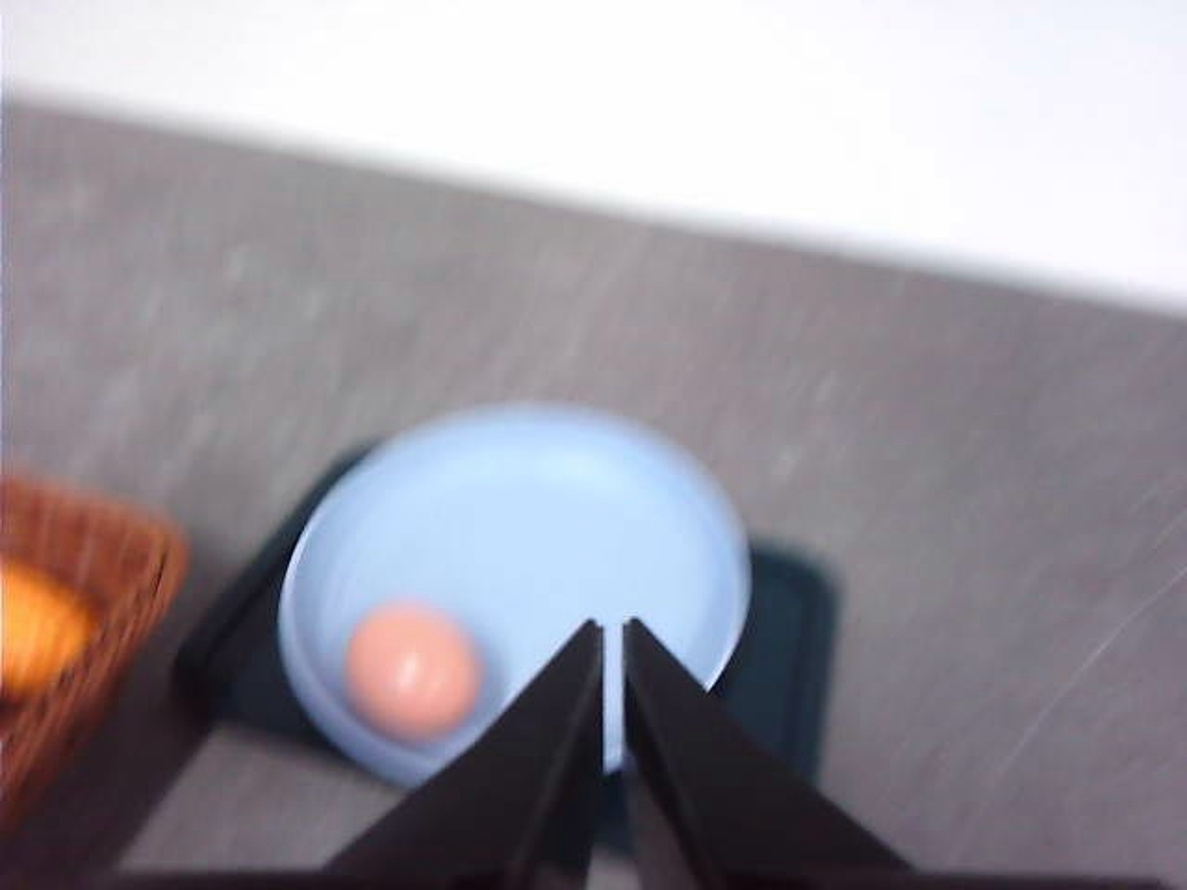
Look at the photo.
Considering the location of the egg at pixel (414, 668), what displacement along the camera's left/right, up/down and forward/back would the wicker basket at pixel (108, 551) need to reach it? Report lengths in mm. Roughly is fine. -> 126 to the right / 41 down / 21 back
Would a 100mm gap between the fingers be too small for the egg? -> No.
